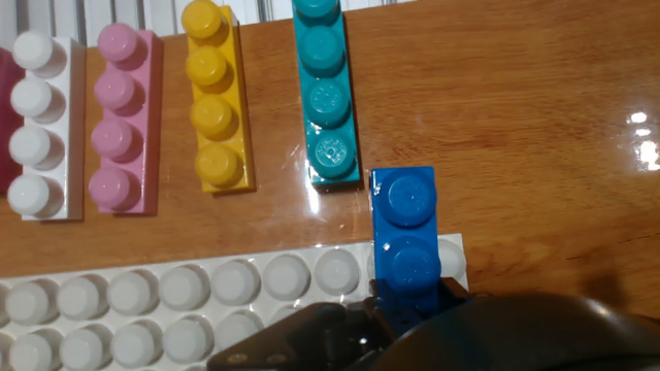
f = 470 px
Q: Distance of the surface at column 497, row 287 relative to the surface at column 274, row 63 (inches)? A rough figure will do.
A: 9
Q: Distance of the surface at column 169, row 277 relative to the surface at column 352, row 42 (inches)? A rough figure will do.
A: 8
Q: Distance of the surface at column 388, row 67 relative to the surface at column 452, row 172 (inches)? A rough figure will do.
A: 3
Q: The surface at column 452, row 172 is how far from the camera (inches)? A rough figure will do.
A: 13
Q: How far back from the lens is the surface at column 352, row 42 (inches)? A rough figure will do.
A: 13
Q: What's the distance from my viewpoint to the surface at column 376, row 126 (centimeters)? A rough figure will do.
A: 33
